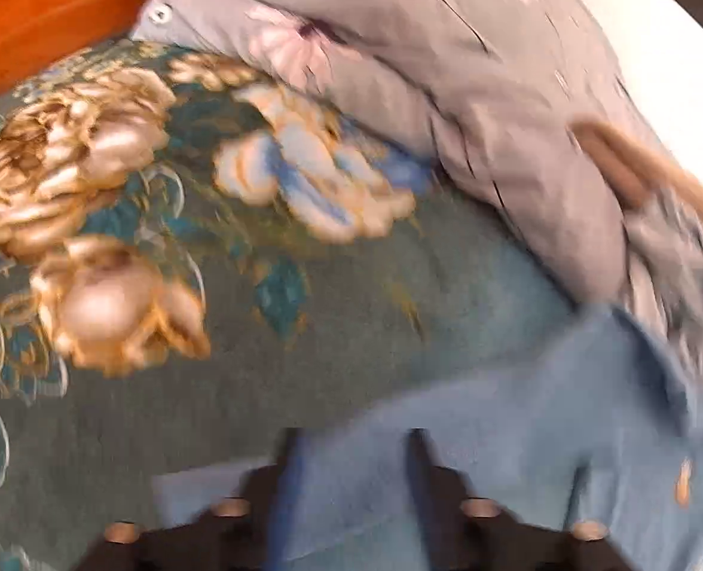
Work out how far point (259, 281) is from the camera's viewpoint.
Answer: 22.9 cm
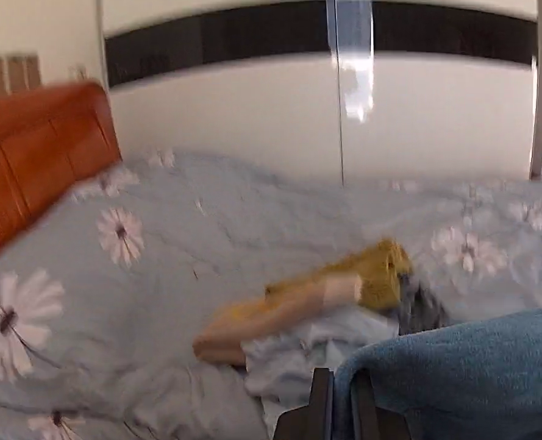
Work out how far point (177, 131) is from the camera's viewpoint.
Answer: 154.0 cm
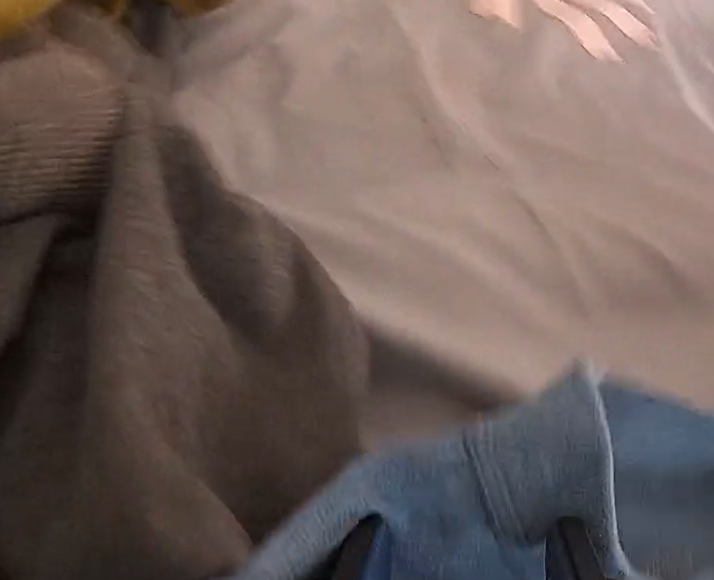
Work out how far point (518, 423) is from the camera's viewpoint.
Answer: 12.1 cm
